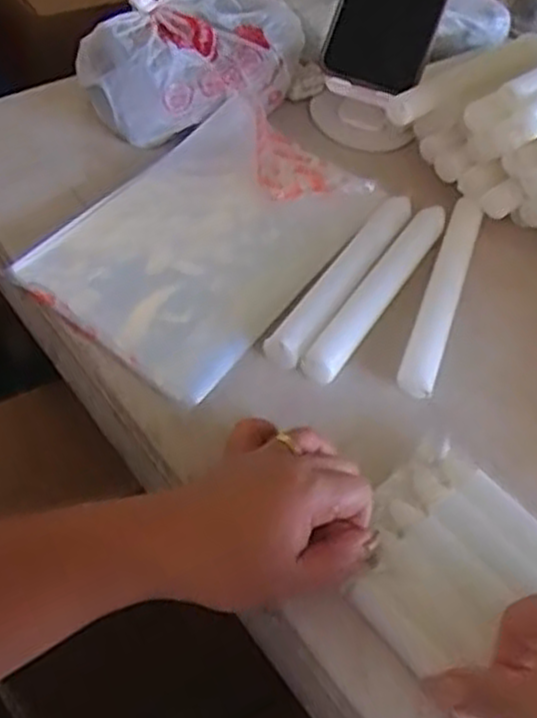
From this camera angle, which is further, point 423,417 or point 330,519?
point 423,417

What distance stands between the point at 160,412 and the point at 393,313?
175mm

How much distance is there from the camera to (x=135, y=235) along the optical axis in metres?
0.55

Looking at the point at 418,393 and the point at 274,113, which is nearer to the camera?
the point at 418,393

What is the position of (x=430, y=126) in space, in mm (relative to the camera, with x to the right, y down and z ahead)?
(132, -189, 631)

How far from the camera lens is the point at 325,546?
1.302ft

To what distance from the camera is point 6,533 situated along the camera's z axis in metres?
0.38

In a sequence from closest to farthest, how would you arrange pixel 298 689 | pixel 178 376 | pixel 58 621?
pixel 58 621 → pixel 298 689 → pixel 178 376

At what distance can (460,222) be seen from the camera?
1.999 ft

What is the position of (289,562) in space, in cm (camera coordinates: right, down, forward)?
(0.9, 9.3, 38.5)

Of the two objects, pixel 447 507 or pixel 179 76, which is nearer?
pixel 447 507

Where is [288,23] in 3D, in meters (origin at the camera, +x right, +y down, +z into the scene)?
(0.018, -0.281, 0.630)

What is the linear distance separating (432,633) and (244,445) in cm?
12.9

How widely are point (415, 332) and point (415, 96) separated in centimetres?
20.1

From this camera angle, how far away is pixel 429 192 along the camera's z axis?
622 millimetres

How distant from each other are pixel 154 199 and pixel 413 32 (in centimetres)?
25.5

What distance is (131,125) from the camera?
0.60 metres

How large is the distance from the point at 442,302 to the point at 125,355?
0.730ft

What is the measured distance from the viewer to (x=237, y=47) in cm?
62.1

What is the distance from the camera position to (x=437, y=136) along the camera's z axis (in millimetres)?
633

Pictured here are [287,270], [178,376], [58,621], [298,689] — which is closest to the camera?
[58,621]

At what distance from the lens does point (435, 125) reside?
632 mm

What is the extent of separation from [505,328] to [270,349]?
168 millimetres
